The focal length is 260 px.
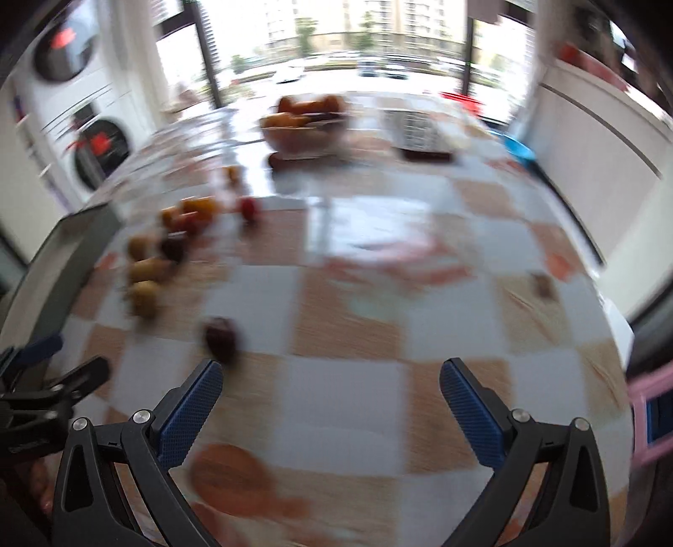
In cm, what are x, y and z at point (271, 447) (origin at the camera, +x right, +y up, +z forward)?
(-3.0, -8.1, 11.1)

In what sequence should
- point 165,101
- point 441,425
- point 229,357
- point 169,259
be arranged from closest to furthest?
point 441,425, point 229,357, point 169,259, point 165,101

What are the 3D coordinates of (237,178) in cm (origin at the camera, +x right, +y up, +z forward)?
(-10.3, 12.3, 26.0)

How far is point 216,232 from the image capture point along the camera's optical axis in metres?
0.208

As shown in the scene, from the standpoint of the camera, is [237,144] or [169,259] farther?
[237,144]

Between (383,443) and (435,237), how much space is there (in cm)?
14.6

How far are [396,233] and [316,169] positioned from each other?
0.122 m

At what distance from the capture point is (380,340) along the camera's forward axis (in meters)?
0.141

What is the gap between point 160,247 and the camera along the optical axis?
179mm

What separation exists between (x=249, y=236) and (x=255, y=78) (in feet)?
11.271

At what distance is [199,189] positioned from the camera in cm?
25.8

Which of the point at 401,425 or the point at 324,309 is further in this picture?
the point at 324,309

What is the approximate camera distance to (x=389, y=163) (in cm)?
24.8

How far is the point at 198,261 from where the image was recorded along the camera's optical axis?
18.9cm

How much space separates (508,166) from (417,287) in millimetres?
238

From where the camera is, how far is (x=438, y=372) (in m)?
0.127

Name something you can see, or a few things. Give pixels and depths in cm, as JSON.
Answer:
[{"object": "plum", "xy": [221, 339], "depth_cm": 12.9}]

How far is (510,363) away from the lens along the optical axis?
4.80 inches
